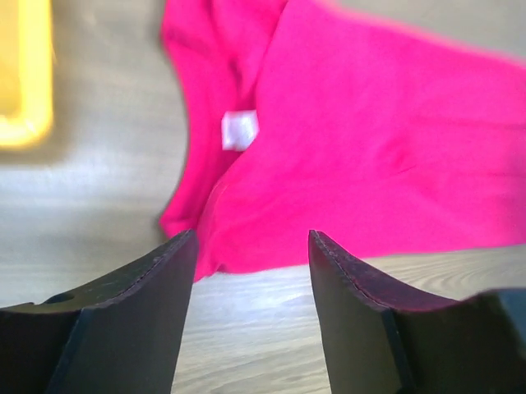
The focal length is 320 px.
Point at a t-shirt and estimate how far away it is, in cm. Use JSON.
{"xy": [370, 139], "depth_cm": 32.7}
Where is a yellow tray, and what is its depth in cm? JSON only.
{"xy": [25, 74], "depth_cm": 15.6}
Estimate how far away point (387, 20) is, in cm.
35.2
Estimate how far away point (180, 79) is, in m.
0.25
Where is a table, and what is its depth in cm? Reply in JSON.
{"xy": [263, 328], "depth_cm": 28.3}
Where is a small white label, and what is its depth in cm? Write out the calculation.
Location: (239, 130)
Edges: (239, 111), (239, 151)
Size in pixels = 151 - 111 = 40 px
Real size ~ 3.4 cm
Depth = focal length * real size / size in pixels = 320 * 3.4 / 40 = 27.2 cm
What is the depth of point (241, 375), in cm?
27.4
